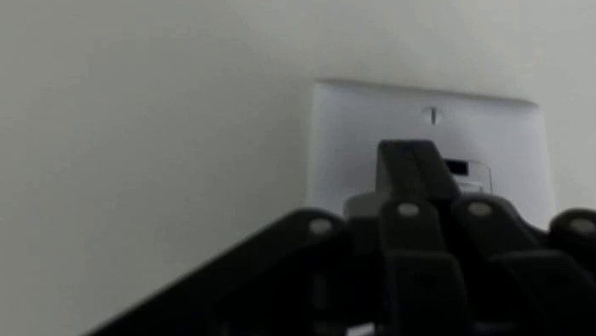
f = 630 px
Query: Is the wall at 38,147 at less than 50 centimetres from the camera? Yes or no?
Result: Yes.
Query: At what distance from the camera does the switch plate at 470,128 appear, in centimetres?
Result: ~20.3 centimetres.
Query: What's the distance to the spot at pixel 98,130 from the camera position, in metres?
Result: ~0.218 metres.
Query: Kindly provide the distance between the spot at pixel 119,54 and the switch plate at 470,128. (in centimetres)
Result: ~12.2 centimetres.
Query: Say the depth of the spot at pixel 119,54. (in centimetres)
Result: ~21.7 centimetres.
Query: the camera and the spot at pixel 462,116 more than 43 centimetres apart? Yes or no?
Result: No.
